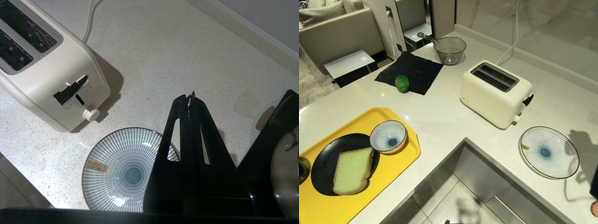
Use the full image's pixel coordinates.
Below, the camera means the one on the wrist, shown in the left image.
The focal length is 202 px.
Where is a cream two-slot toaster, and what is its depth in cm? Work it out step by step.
Pixel: (35, 63)
Opposite edges: (6, 91), (60, 24)
Size in the image = √((60 - 6)² + (91 - 24)²) = 86 px
Physical size ≈ 12.7 cm
Depth = focal length × physical size / size in the image = 202 × 12.7 / 86 = 29.8 cm
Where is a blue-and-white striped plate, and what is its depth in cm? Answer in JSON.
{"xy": [118, 171], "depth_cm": 38.9}
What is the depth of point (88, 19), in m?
0.525
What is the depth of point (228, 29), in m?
0.562
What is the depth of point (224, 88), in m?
0.492
